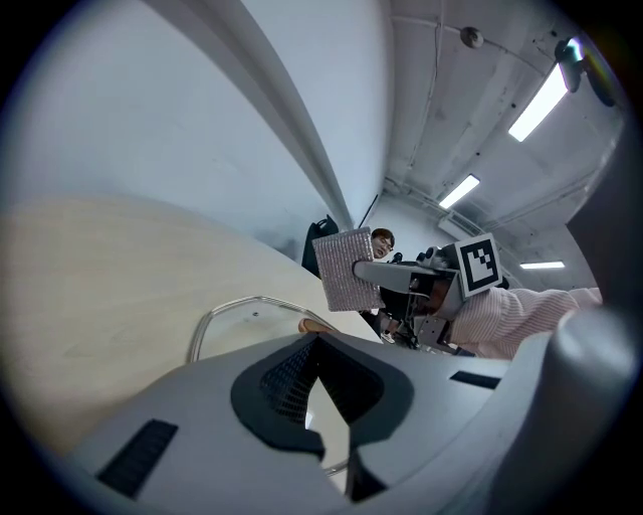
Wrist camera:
which nearer the spot at pixel [213, 216] vs the spot at pixel [404, 204] ... spot at pixel [213, 216]
the spot at pixel [411, 205] observed depth (millimeters) ... 3886
Euclidean distance the spot at pixel [330, 156] to the spot at pixel [210, 283] (millimeters) ... 1187
depth of the spot at pixel [210, 283] (millimeters) ... 253
farther of the spot at pixel [330, 156] and the spot at pixel [440, 171] ... spot at pixel [440, 171]
range to the spot at pixel [286, 157] (millimeters) ... 936
